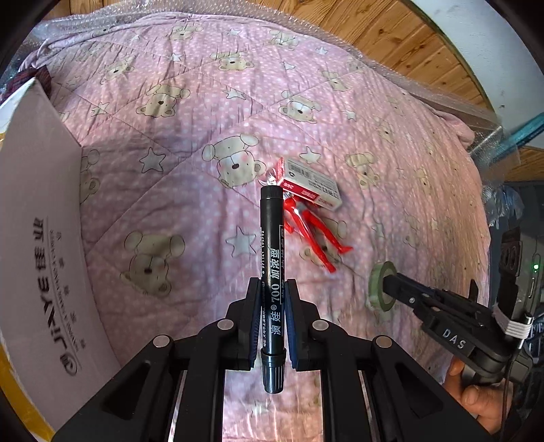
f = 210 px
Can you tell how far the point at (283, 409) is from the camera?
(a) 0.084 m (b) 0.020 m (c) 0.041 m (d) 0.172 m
d
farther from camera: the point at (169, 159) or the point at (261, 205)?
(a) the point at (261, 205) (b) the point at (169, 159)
b
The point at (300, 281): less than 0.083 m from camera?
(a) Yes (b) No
b
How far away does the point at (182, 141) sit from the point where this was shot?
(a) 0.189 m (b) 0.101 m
a
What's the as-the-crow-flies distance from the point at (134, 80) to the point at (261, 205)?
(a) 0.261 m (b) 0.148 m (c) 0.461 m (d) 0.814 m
a
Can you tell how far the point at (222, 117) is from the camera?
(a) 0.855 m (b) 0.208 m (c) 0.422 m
b
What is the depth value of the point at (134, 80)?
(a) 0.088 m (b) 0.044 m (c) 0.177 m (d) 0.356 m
c
